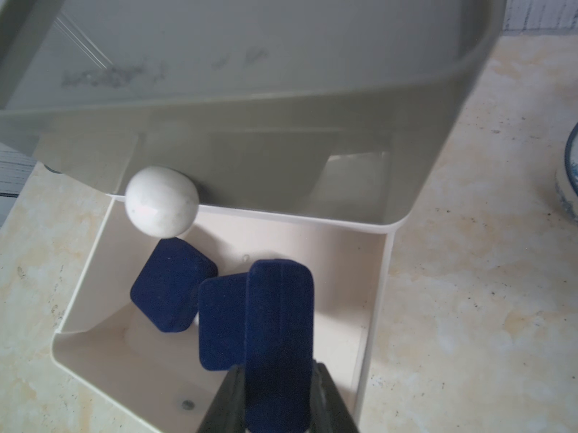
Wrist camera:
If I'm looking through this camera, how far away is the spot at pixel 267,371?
7.9cm

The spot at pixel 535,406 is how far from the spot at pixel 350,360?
15.4cm

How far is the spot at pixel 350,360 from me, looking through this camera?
15.1cm

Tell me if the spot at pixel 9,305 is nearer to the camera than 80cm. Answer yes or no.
Yes

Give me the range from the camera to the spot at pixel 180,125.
6.5cm

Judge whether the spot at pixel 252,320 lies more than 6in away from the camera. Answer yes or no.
No

